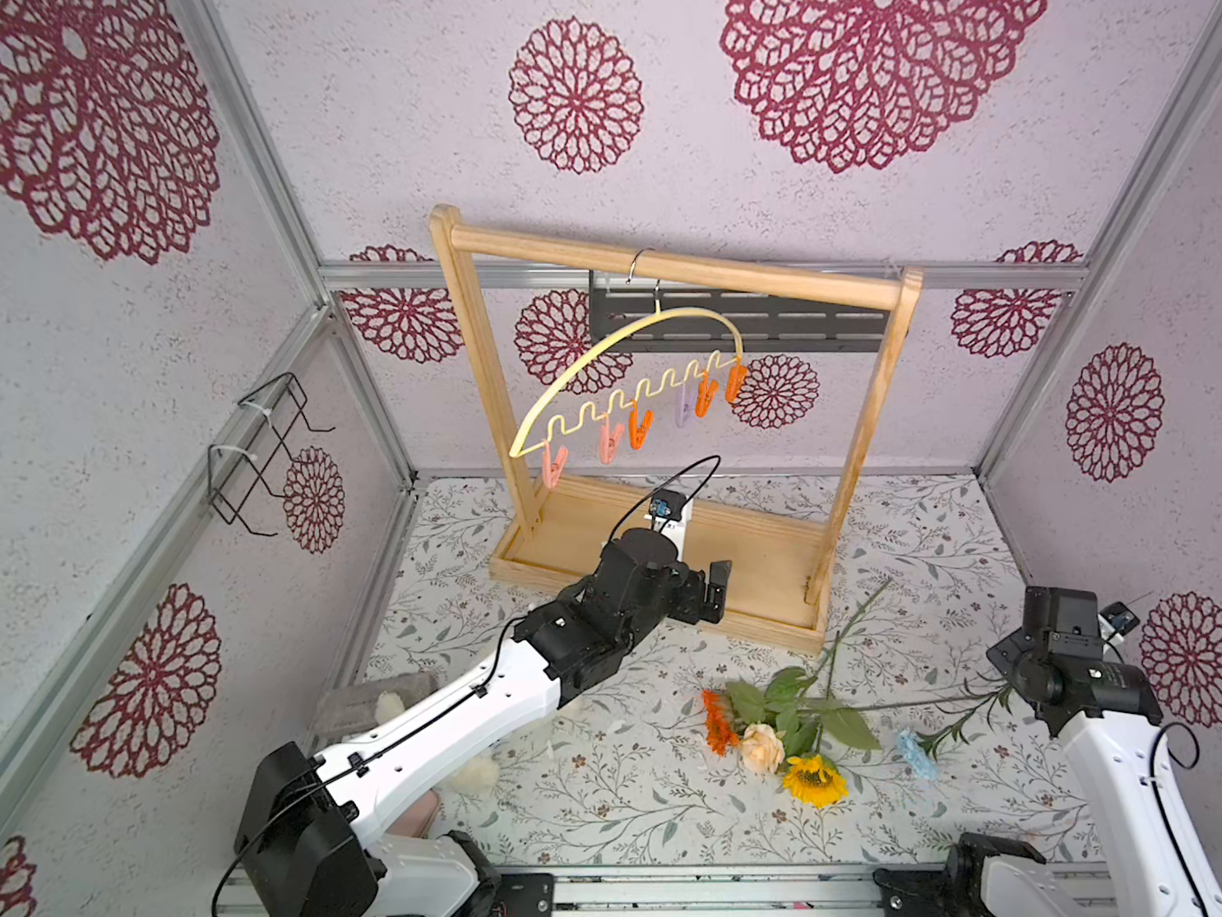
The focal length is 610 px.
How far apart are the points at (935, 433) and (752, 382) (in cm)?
39.9
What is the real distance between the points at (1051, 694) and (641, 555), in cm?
38.4
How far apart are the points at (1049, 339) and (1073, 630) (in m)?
0.664
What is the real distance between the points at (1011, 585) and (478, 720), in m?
0.962
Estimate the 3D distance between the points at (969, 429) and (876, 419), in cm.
61.3
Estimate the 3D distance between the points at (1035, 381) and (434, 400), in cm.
108.9
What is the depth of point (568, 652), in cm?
53.1
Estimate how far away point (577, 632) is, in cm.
54.8
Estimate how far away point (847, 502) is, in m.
0.833
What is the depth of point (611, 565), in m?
0.552
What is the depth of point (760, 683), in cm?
95.5
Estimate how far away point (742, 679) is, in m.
0.957
